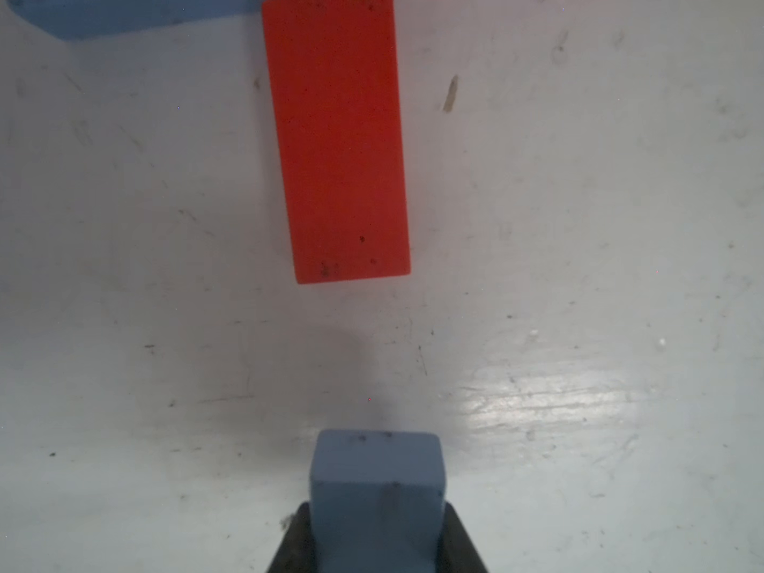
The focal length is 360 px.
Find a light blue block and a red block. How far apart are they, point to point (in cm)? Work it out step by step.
Light blue block: pixel (376, 465), depth ≈ 7.7 cm
Red block: pixel (340, 145), depth ≈ 8.6 cm
Offset in the image plane ≈ 6.8 cm
Depth offset = 8.6 - 7.7 = 0.9 cm
Straight-line distance = √(offset in the image plane² + depth offset²) = √(6.8² + 0.9²) = 6.9 cm
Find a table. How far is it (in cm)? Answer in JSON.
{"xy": [546, 402], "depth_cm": 11.2}
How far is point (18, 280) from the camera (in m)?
0.110
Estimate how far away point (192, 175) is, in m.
0.101
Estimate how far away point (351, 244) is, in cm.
9.0
